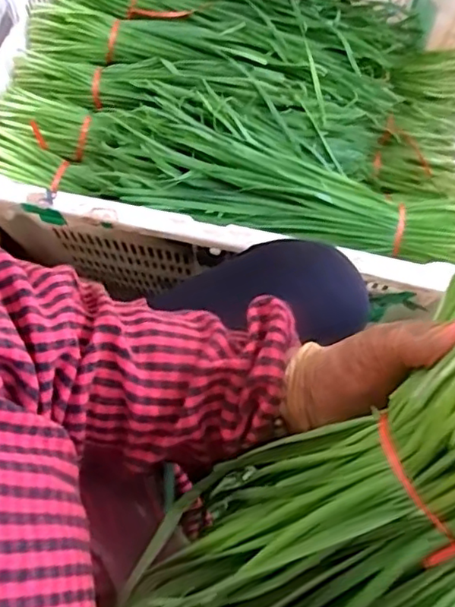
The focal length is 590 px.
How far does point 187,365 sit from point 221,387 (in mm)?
24

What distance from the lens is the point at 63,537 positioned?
11.73 inches

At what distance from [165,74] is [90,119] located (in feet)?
0.374

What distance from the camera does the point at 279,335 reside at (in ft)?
1.159

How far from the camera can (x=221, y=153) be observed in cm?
64.7

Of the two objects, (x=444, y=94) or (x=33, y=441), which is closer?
(x=33, y=441)

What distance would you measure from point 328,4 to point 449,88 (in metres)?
0.199

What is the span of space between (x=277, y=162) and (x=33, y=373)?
0.427 meters

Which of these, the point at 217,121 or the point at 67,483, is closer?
the point at 67,483

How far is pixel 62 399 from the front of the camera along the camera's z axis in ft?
1.140

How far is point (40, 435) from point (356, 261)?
362mm

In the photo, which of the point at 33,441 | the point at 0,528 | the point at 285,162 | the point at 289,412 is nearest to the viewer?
the point at 0,528

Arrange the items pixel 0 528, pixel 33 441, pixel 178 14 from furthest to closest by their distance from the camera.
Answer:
pixel 178 14, pixel 33 441, pixel 0 528

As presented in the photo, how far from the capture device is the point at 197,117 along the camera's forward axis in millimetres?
678

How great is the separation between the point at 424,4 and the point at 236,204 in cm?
39.5

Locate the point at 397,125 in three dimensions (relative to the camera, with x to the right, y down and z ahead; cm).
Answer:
(23.0, -24.2, 78.4)

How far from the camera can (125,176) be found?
65.0cm

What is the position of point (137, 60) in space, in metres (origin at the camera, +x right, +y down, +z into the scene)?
(-0.118, -0.319, 0.734)

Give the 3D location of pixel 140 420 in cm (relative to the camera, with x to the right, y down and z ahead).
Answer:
(-5.2, 6.7, 36.1)

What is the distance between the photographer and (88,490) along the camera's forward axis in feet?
1.376

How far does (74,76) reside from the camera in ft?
2.368

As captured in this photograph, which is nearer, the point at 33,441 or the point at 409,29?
the point at 33,441

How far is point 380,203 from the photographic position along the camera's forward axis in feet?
2.138
